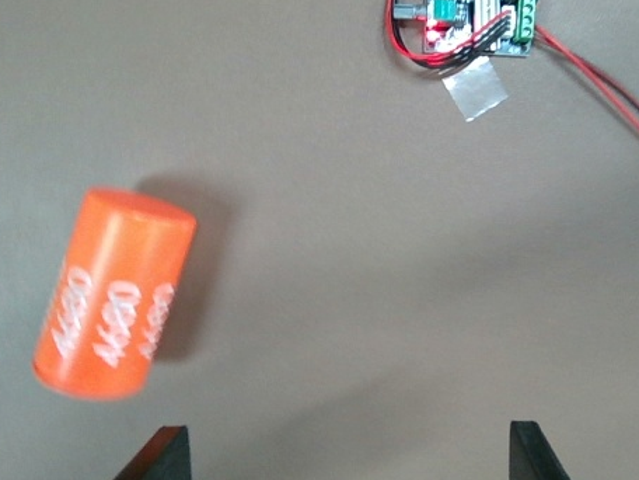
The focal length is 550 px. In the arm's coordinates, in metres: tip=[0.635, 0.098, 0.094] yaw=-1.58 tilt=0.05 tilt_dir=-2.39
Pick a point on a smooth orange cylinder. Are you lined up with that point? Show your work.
Smooth orange cylinder: at (128, 246)
Spot straight below the gripper: (359, 331)
Error right in the image ≈ -0.090 m
Error up in the image ≈ 0.051 m
Image right, in the arm's axes = (cos(yaw), sin(yaw)) = (cos(-1.58), sin(-1.58)) = (-0.009, -1.000)
Image up, in the arm's axes = (-sin(yaw), cos(yaw)) = (1.000, -0.009)
Move = error right × image right + error up × image up = -0.090 × (-0.009, -1.000) + 0.051 × (1.000, -0.009) = (0.052, 0.090) m
Target = tip + move = (0.635, 0.098) + (0.052, 0.090) = (0.687, 0.188) m
Length of the move = √(0.052² + 0.090²) = 0.104 m
Lined up (within 0.02 m)? 0.104 ≥ 0.02, so no
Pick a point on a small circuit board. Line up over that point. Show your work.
Small circuit board: at (464, 0)
Spot straight below the gripper: (359, 331)
Error right in the image ≈ 0.052 m
Error up in the image ≈ 0.154 m
Image right, in the arm's axes = (cos(yaw), sin(yaw)) = (cos(-1.58), sin(-1.58)) = (-0.009, -1.000)
Image up, in the arm's axes = (-sin(yaw), cos(yaw)) = (1.000, -0.009)
Move = error right × image right + error up × image up = 0.052 × (-0.009, -1.000) + 0.154 × (1.000, -0.009) = (0.154, -0.053) m
Target = tip + move = (0.635, 0.098) + (0.154, -0.053) = (0.789, 0.045) m
Length of the move = √(0.154² + (-0.053)²) = 0.163 m
Already lined up (within 0.02 m)? 0.163 ≥ 0.02, so no
